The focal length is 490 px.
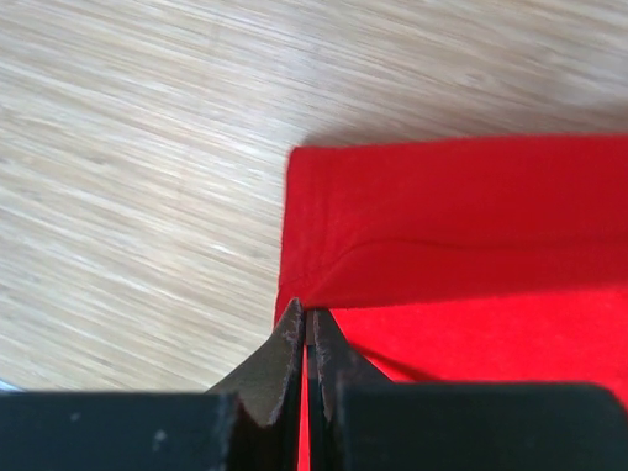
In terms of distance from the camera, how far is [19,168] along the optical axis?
0.952ft

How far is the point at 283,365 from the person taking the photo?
9.5 centimetres

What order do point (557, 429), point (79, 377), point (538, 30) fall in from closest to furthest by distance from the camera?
1. point (557, 429)
2. point (538, 30)
3. point (79, 377)

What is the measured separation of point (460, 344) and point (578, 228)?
8.3 cm

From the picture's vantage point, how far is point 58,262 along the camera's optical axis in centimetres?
31.8

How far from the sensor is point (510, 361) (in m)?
0.24

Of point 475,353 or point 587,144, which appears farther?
point 475,353

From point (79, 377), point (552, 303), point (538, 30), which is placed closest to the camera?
point (538, 30)

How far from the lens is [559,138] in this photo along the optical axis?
19.1cm

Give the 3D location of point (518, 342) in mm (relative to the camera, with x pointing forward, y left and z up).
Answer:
(237, -102, -53)

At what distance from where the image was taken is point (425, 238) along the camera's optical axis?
0.22m

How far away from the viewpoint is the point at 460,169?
20.6cm

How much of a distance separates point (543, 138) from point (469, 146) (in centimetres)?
2.8

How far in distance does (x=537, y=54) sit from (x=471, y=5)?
0.03 metres

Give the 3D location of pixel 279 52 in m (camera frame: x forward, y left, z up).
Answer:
(0.211, 0.015, 0.079)

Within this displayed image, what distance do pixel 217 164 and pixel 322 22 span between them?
0.09 m

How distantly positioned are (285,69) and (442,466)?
204mm

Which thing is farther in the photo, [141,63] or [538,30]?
[141,63]

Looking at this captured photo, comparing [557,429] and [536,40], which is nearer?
[557,429]

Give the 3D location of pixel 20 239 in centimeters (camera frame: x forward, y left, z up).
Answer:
(31.9, 19.4, -0.3)

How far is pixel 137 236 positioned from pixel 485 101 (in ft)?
0.66

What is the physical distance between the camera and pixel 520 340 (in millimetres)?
236

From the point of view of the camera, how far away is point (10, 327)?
37.0cm
